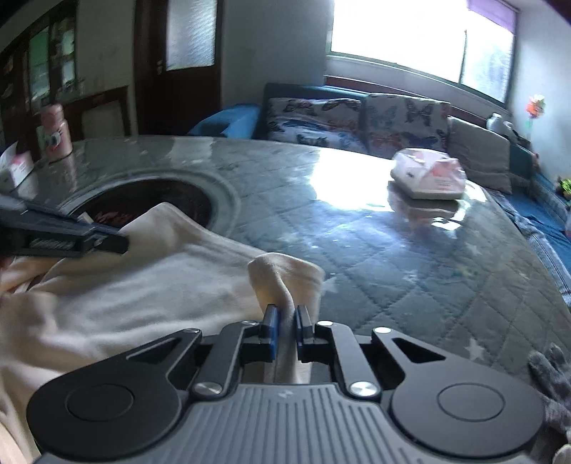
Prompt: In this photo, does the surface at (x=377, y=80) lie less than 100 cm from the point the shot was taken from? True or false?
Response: false

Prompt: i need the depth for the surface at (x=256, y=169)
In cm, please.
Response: 41.1 cm

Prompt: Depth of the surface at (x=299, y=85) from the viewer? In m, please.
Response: 1.606 m

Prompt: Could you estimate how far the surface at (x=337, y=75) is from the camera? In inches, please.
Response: 81.5 in

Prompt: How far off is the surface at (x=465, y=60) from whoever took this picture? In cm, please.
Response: 175.6 cm

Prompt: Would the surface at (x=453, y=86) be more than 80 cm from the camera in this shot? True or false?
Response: true

